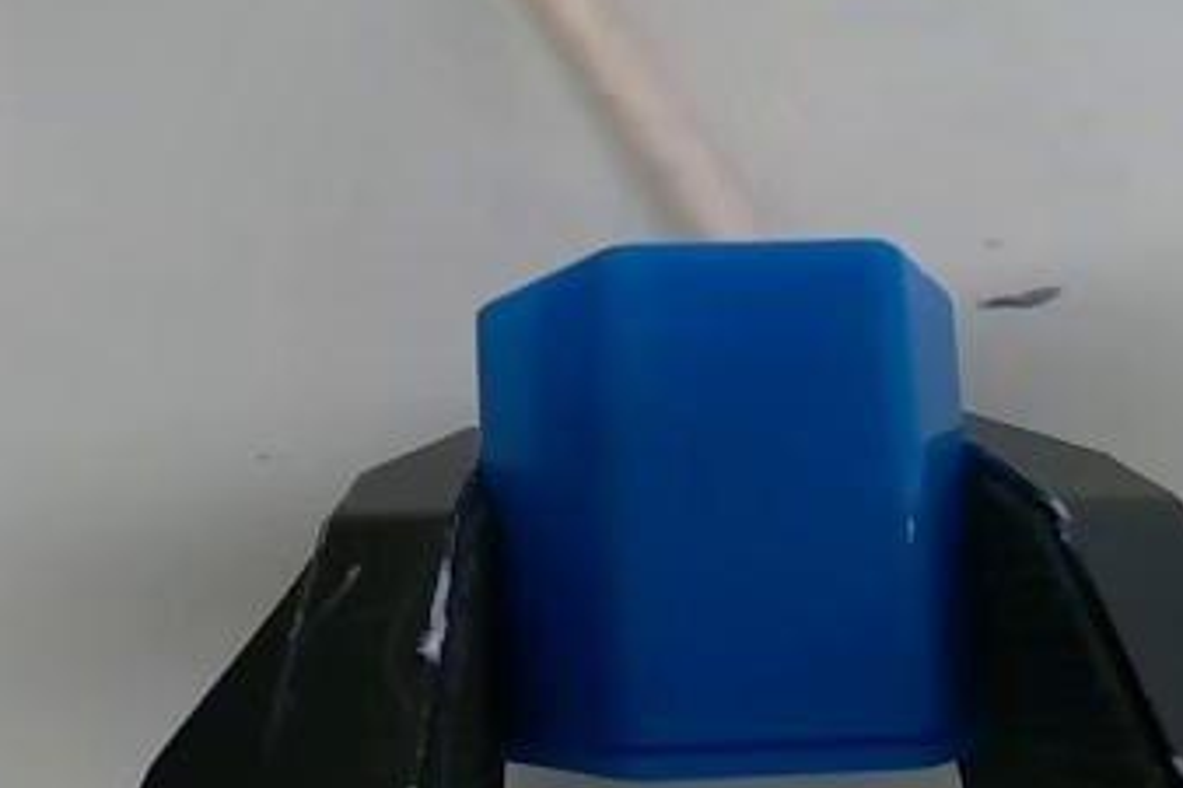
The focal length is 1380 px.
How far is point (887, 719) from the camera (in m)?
0.077
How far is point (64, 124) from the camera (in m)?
0.119
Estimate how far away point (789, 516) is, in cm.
7.8
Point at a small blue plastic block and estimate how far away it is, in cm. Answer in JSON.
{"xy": [719, 425], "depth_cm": 7.9}
